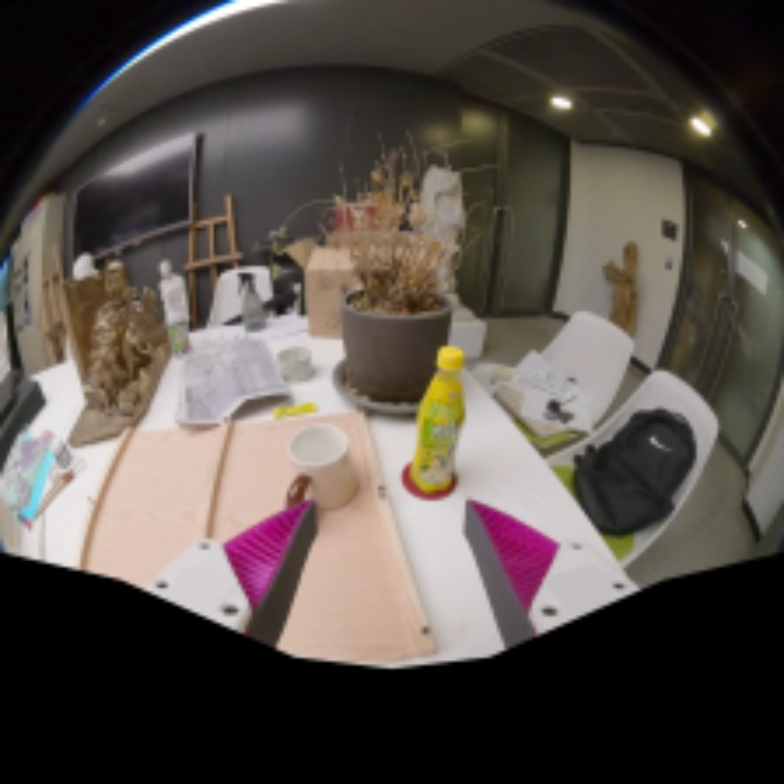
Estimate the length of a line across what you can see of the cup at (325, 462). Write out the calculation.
Real span ≈ 12.3 cm
Edges: (322, 509), (328, 425)
Span in pixels = √((328 − 322)² + (509 − 425)²) = 84 px
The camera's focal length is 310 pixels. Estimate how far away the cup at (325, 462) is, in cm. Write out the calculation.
Distance from the camera = focal length × real span ÷ span in pixels = 310 × 12.3 ÷ 84 = 45.4 cm
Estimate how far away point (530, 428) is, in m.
1.024
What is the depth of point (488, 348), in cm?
277.6
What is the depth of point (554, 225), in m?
3.045
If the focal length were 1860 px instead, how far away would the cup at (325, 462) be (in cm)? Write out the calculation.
Distance from the camera = focal length × real span ÷ span in pixels = 1860 × 12.3 ÷ 84 = 272.4 cm
